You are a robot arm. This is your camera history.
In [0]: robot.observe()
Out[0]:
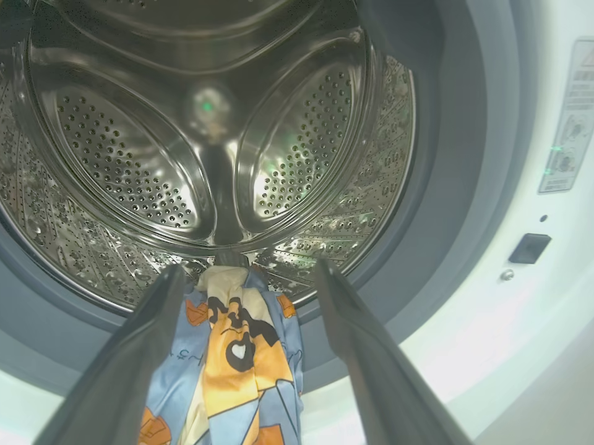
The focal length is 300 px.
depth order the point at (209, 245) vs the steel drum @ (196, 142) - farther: the point at (209, 245)
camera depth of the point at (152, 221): 496 mm
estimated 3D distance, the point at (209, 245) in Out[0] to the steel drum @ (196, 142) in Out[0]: 185 mm
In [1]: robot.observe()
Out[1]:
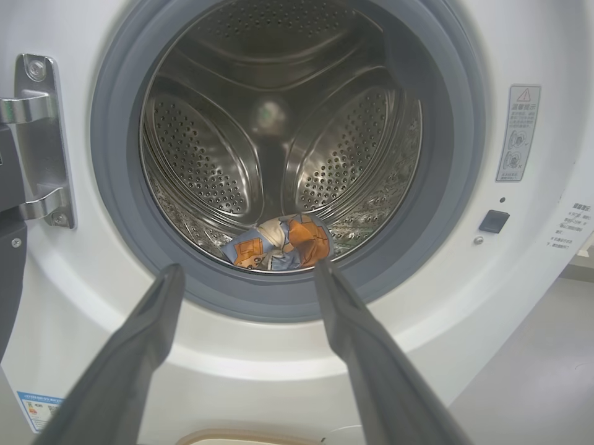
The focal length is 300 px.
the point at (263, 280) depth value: 329 mm
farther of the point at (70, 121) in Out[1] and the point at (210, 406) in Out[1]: the point at (210, 406) in Out[1]
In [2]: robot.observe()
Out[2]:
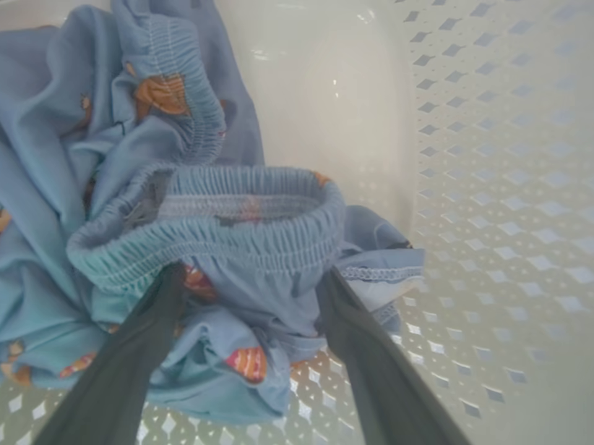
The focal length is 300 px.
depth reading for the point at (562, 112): 129 mm
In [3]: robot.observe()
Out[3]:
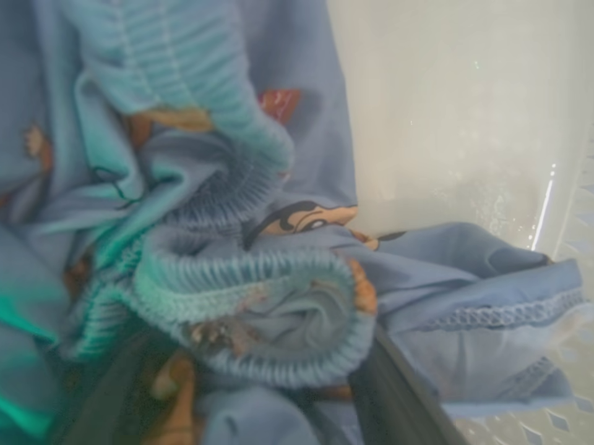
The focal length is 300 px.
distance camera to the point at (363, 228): 117 mm
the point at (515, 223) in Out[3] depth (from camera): 133 mm
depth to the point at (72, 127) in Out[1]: 218 mm
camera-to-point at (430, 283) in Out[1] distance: 344 mm
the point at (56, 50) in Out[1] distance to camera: 193 mm
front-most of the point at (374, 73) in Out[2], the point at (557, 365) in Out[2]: the point at (557, 365) in Out[2]
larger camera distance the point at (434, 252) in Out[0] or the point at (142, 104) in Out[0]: the point at (142, 104) in Out[0]
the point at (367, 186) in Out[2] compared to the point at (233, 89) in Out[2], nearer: the point at (233, 89) in Out[2]
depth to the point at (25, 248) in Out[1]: 207 mm
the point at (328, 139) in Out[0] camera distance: 516 mm
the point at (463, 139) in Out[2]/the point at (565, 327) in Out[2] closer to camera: the point at (565, 327) in Out[2]
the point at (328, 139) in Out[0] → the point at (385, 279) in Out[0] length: 328 mm
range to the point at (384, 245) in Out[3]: 113 mm
